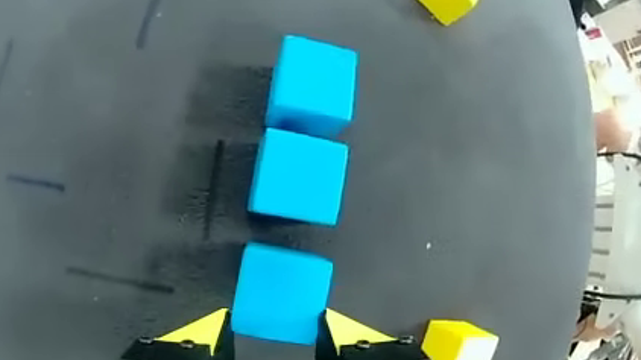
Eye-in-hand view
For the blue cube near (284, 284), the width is 3 cm.
